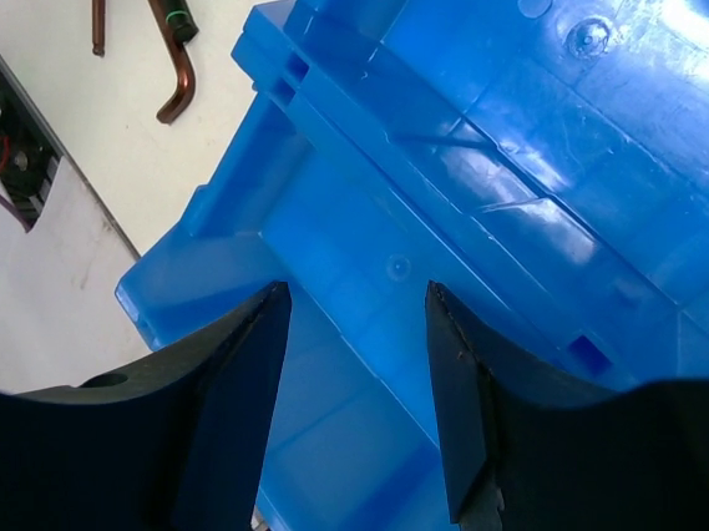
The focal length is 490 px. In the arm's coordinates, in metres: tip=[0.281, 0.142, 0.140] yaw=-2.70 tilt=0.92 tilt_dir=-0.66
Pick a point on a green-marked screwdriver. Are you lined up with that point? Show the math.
Green-marked screwdriver: at (182, 25)
Going straight down, the gripper lands at: (489, 252)
Gap right in the picture ≈ -0.224 m
Gap up in the picture ≈ 0.148 m
Picture right, in the arm's axes = (cos(yaw), sin(yaw)) = (cos(-2.70), sin(-2.70)) = (-0.904, -0.427)
Picture up, in the arm's axes = (-sin(yaw), cos(yaw)) = (0.427, -0.904)
Move = gap right × picture right + gap up × picture up = -0.224 × (-0.904, -0.427) + 0.148 × (0.427, -0.904) = (0.266, -0.038) m
Target = tip + move = (0.281, 0.142) + (0.266, -0.038) = (0.547, 0.104) m
Distance to move = √(0.266² + (-0.038)²) = 0.269 m
Lined up (within 0.02 m)? 0.269 ≥ 0.02, so no
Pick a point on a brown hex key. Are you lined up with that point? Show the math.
Brown hex key: at (182, 97)
Going straight down, the gripper lands at: (489, 252)
Gap right in the picture ≈ -0.237 m
Gap up in the picture ≈ 0.100 m
Picture right, in the arm's axes = (cos(yaw), sin(yaw)) = (cos(-2.70), sin(-2.70)) = (-0.904, -0.427)
Picture up, in the arm's axes = (-sin(yaw), cos(yaw)) = (0.427, -0.904)
Move = gap right × picture right + gap up × picture up = -0.237 × (-0.904, -0.427) + 0.100 × (0.427, -0.904) = (0.257, 0.011) m
Target = tip + move = (0.281, 0.142) + (0.257, 0.011) = (0.538, 0.153) m
Distance to move = √(0.257² + 0.011²) = 0.257 m
Lined up (within 0.02 m)? 0.257 ≥ 0.02, so no
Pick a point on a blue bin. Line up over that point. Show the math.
Blue bin: at (528, 122)
Going straight down, the gripper lands at: (489, 252)
Gap right in the picture ≈ 0.019 m
Gap up in the picture ≈ 0.065 m
Picture right, in the arm's axes = (cos(yaw), sin(yaw)) = (cos(-2.70), sin(-2.70)) = (-0.904, -0.427)
Picture up, in the arm's axes = (-sin(yaw), cos(yaw)) = (0.427, -0.904)
Move = gap right × picture right + gap up × picture up = 0.019 × (-0.904, -0.427) + 0.065 × (0.427, -0.904) = (0.011, -0.067) m
Target = tip + move = (0.281, 0.142) + (0.011, -0.067) = (0.292, 0.075) m
Distance to move = √(0.011² + (-0.067)²) = 0.068 m
Lined up to begin with (within 0.02 m)? 0.068 ≥ 0.02, so no
